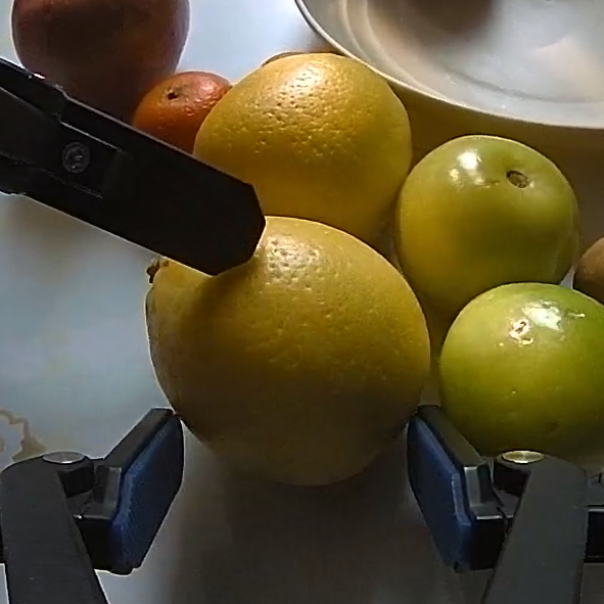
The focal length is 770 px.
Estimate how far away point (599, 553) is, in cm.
8.5
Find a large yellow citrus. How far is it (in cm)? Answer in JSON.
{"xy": [312, 131], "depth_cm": 18.6}
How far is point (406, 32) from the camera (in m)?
0.279
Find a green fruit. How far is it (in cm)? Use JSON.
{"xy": [545, 370], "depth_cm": 12.4}
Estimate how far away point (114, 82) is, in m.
0.245
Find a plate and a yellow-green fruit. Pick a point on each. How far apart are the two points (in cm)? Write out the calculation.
Plate: pixel (562, 38), depth ≈ 26.6 cm
Yellow-green fruit: pixel (294, 357), depth ≈ 12.2 cm
Offset across the image ≈ 13.7 cm
Depth offset = 26.6 - 12.2 = 14.4 cm
Distance = √(offset across the image² + depth offset²) = √(13.7² + 14.4²) = 19.9 cm
